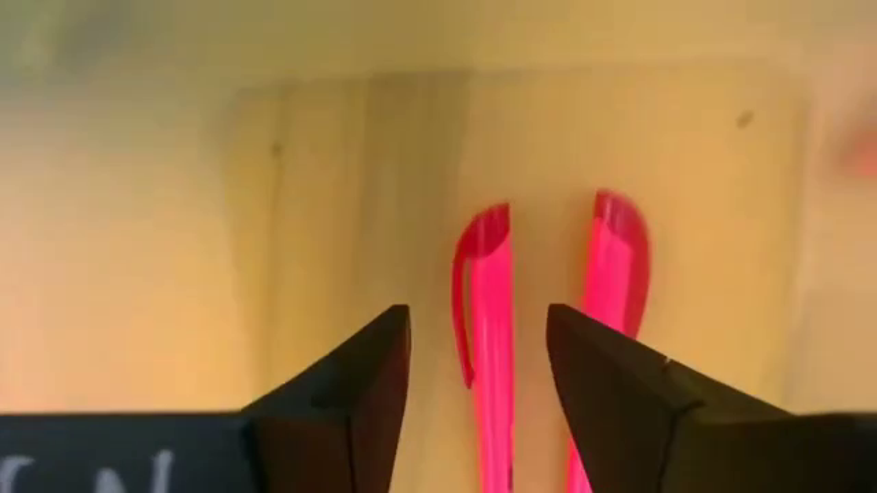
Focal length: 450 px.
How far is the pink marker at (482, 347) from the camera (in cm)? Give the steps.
True size ≈ 1.6 cm
Opposite edges: (459, 348), (513, 347)
Size in the image = √((513 − 459)² + (348 − 347)²) = 54 px
Depth = focal length × true size ÷ size in the image = 450 × 1.6 ÷ 54 = 13.3 cm
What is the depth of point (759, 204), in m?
0.13
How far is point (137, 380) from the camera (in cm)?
13.2
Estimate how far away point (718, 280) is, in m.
0.13
